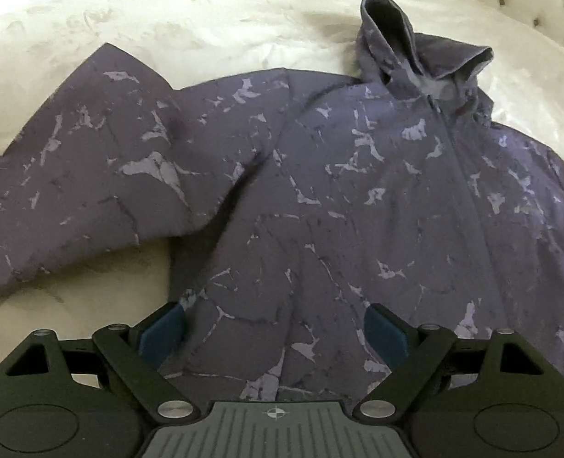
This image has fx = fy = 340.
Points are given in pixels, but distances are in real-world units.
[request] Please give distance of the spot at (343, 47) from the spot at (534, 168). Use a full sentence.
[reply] The estimated distance from the spot at (534, 168) to the spot at (343, 47) is 0.272 m.
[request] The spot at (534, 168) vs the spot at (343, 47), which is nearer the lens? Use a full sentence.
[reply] Between the spot at (534, 168) and the spot at (343, 47), the one more in the foreground is the spot at (534, 168).
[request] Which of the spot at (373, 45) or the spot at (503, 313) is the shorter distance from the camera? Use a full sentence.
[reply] Of the spot at (373, 45) and the spot at (503, 313), the shallower in depth is the spot at (503, 313).
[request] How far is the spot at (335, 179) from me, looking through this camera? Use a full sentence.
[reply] The distance from the camera to the spot at (335, 179) comes out to 0.223 m.
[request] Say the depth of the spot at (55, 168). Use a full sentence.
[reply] The picture puts the spot at (55, 168) at a depth of 0.157 m.
